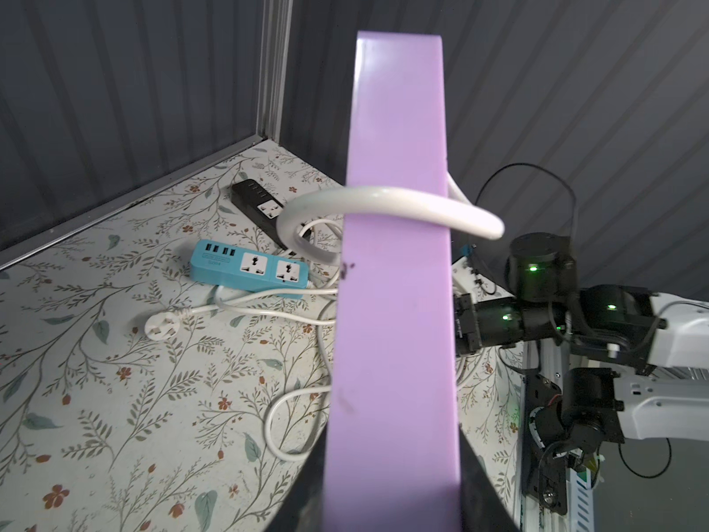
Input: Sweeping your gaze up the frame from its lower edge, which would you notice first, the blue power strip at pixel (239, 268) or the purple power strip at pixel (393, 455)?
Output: The purple power strip
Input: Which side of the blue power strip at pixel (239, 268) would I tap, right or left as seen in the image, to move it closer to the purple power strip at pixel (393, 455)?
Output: Left
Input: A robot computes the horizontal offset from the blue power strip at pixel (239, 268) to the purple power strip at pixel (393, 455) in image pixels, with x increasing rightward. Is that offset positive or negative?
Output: Positive
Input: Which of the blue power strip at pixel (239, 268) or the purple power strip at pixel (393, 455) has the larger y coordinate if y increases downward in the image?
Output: The purple power strip
